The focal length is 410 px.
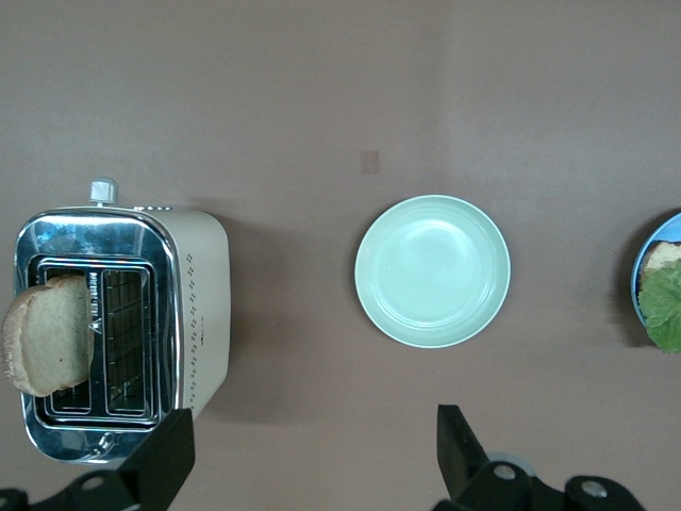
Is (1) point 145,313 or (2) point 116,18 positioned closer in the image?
(1) point 145,313

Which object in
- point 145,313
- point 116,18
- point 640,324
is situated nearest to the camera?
point 145,313

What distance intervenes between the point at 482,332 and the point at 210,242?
0.37 meters

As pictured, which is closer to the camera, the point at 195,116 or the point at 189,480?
the point at 195,116

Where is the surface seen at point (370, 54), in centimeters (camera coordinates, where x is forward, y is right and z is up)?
(52.1, 3.4, 26.1)

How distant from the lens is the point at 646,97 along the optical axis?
1.725 ft

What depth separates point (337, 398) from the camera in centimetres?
57.5

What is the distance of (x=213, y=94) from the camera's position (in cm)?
52.7

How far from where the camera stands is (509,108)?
528mm

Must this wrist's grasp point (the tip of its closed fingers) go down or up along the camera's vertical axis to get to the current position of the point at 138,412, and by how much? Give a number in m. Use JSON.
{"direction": "down", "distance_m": 0.085}

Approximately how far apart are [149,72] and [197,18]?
3.61 inches

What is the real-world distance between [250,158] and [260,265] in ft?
0.46

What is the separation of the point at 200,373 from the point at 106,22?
45.3cm

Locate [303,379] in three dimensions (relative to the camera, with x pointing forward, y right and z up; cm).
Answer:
(57.1, -5.6, -16.6)

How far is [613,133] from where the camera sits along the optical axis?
0.53 m

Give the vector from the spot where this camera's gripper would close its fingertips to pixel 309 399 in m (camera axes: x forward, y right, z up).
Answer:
(0.411, -0.038, -0.133)

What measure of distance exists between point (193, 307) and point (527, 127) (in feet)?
1.51

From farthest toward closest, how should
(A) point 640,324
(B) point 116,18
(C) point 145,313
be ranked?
(A) point 640,324 → (B) point 116,18 → (C) point 145,313

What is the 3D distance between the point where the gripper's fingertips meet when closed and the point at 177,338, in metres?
0.26

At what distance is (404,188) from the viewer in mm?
541

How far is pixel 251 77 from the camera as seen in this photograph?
1.721 ft

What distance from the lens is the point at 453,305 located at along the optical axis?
54.9 centimetres

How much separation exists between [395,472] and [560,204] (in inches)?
17.12

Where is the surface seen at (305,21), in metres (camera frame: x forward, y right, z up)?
(0.517, -0.048, 0.300)

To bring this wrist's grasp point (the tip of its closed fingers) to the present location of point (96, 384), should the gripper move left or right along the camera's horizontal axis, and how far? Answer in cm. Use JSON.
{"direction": "left", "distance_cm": 22.4}

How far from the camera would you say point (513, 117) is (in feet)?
1.74
